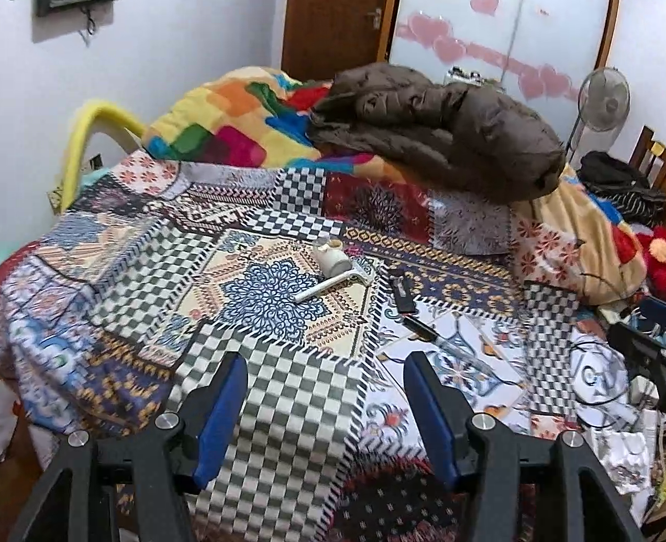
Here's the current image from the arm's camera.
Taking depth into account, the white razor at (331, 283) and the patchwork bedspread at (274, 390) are 15.1 centimeters apart.
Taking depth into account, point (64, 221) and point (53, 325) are 23.5 centimeters apart.
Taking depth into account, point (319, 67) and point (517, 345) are 277.9 centimeters apart.
